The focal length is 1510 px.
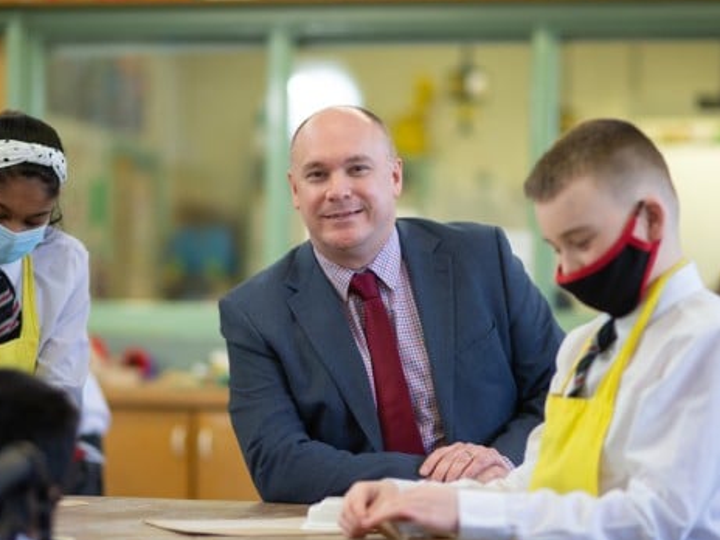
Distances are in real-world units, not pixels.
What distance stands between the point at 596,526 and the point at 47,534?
783 mm

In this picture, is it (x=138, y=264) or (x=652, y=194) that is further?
(x=138, y=264)

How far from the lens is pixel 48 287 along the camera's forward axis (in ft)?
9.81

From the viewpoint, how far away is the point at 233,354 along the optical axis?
9.83 ft

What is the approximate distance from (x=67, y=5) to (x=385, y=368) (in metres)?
3.22

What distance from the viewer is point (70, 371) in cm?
297

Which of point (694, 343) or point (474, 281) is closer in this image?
point (694, 343)

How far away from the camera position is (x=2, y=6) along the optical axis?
570cm

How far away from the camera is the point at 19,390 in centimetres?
180

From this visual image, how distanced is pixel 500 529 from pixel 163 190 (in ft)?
14.1

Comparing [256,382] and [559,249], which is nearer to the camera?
[559,249]

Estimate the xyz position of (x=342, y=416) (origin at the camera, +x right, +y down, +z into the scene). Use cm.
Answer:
(-3, 28, 290)

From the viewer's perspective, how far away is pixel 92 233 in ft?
20.0

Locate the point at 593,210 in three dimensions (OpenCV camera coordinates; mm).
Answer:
(331, -85, 2147)

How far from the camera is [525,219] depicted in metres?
5.73

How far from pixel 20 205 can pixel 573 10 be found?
310 cm

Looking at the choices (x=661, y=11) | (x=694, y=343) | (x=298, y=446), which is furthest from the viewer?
(x=661, y=11)

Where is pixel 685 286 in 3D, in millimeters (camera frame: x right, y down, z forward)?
(472, 24, 2199)

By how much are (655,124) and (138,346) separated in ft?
7.25

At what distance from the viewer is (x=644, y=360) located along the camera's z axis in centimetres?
217

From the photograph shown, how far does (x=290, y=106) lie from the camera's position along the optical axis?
5.81m

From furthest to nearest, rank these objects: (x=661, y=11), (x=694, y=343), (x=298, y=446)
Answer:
(x=661, y=11), (x=298, y=446), (x=694, y=343)

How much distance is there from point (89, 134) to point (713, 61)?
2.47 m
